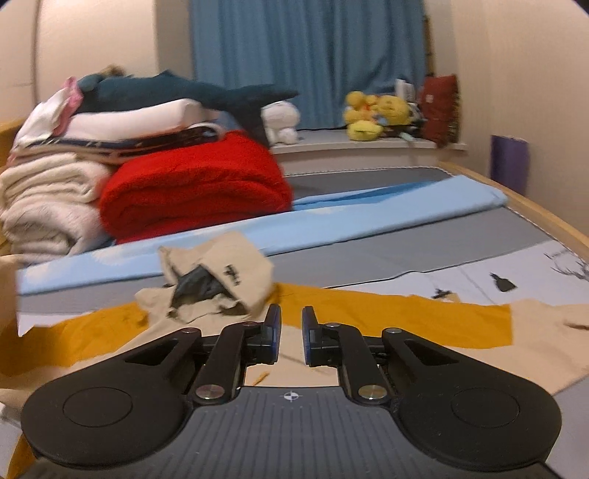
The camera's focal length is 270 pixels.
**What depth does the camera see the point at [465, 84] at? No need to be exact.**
1013 millimetres

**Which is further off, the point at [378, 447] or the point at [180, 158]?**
The point at [180, 158]

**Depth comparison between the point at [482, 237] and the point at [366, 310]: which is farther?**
The point at [482, 237]

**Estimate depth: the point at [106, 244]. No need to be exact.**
740 millimetres

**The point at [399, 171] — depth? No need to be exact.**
1162 millimetres

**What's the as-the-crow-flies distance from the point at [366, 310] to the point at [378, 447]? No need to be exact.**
421 millimetres

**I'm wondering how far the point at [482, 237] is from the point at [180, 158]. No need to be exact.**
854 millimetres

